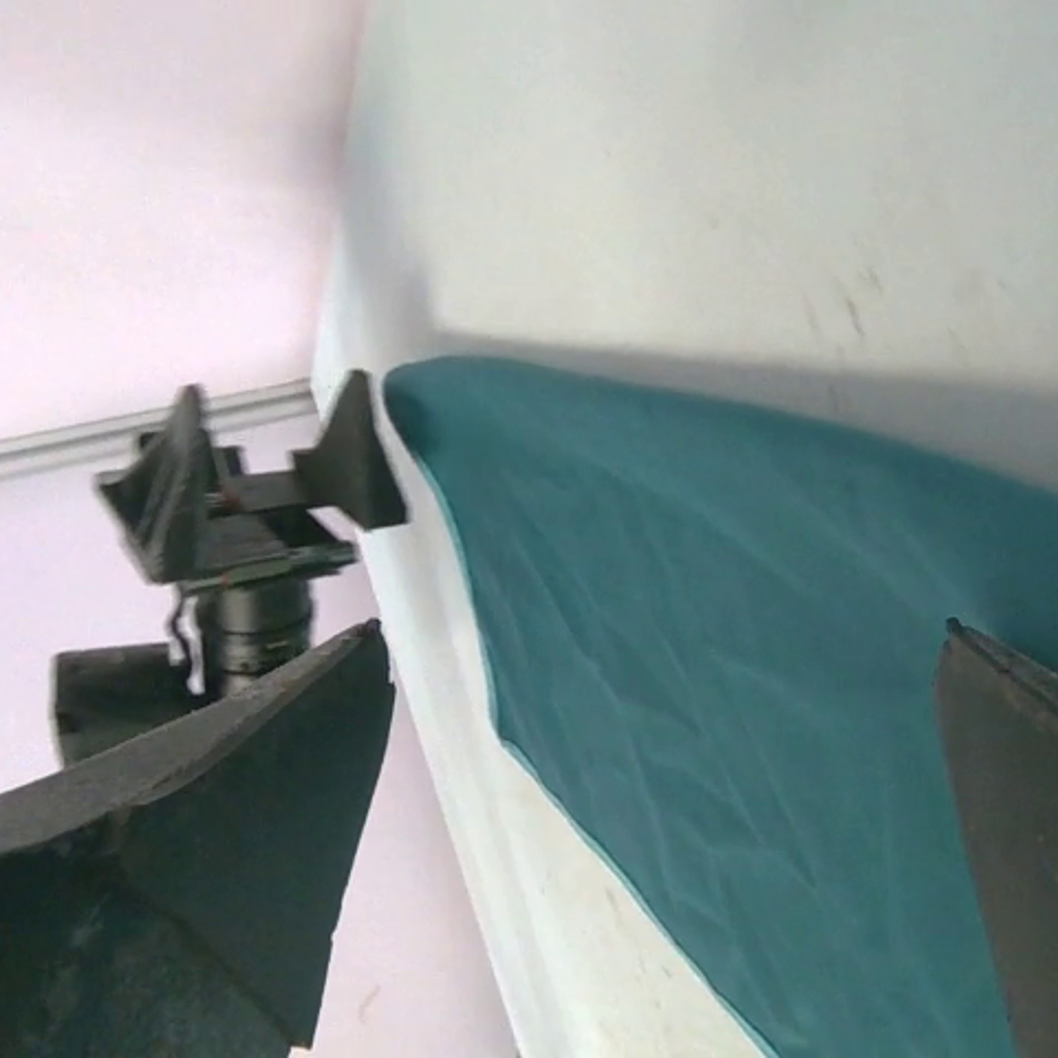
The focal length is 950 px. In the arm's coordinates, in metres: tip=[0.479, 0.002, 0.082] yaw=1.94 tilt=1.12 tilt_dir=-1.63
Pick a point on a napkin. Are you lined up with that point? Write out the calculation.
Napkin: at (765, 662)
Going straight down, the gripper lands at: (966, 543)
Offset right in the image ≈ -0.064 m
Offset up in the image ≈ -0.071 m
Image right, in the arm's axes = (cos(yaw), sin(yaw)) = (cos(1.94), sin(1.94)) = (-0.361, 0.933)
Image up, in the arm's axes = (-sin(yaw), cos(yaw)) = (-0.933, -0.361)
Move = offset right × image right + offset up × image up = -0.064 × (-0.361, 0.933) + (-0.071) × (-0.933, -0.361) = (0.089, -0.034) m
New position = tip + move = (0.479, 0.002) + (0.089, -0.034) = (0.568, -0.032) m
Length of the move = √(0.089² + (-0.034)²) = 0.095 m
Lined up (within 0.02 m)? 0.095 ≥ 0.02, so no
